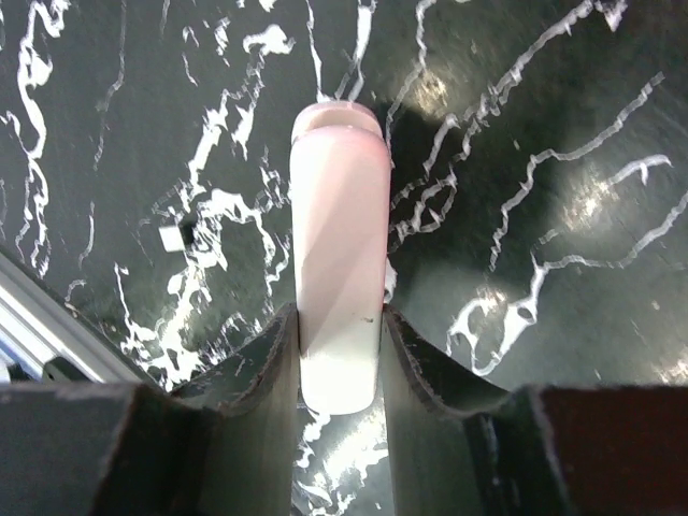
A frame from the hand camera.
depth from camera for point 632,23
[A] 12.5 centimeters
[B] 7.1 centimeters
A
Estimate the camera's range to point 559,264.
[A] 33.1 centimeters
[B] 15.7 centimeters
B
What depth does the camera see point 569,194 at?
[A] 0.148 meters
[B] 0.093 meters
A
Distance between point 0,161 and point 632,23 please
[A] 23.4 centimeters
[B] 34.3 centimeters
B
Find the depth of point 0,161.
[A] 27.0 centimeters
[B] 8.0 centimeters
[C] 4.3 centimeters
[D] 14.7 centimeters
A
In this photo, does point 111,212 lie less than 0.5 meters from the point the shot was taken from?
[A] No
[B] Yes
B
